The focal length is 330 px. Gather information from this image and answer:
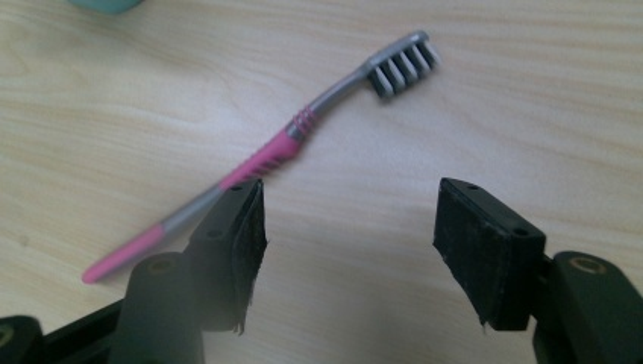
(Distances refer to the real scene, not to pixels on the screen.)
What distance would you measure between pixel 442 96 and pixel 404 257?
6.9cm

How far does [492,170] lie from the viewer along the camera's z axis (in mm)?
132

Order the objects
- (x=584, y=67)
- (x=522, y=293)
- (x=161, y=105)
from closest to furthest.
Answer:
(x=522, y=293)
(x=584, y=67)
(x=161, y=105)

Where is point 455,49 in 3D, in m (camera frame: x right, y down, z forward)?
(0.057, -0.056, 0.140)

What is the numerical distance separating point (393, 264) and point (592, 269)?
0.250 ft

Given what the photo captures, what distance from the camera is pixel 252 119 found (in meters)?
0.153

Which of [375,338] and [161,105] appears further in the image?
[161,105]

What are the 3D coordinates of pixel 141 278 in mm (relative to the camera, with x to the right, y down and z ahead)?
(-34, 18, 62)

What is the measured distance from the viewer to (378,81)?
13.8 centimetres

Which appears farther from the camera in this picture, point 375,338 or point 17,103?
point 17,103

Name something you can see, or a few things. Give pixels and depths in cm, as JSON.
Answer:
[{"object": "toothbrush", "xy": [279, 147], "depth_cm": 14.0}]

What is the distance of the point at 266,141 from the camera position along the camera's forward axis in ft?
0.495

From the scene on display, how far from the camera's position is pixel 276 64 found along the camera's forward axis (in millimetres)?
154

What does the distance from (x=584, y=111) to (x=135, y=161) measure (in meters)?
0.198

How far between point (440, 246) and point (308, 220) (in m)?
0.059

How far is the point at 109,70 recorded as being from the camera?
0.562ft

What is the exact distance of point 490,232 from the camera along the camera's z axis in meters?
0.073

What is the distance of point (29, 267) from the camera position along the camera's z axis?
0.546ft
